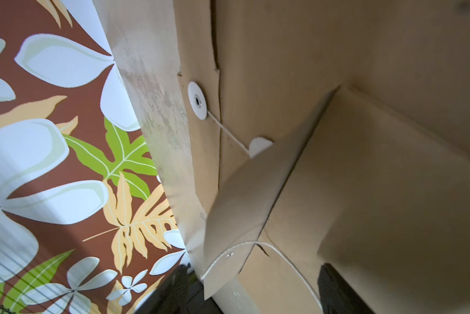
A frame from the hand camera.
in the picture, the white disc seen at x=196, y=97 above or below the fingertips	Above
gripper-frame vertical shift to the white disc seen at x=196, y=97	Up: 0.070 metres
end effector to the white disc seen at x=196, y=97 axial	0.075 metres
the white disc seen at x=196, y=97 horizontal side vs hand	Left
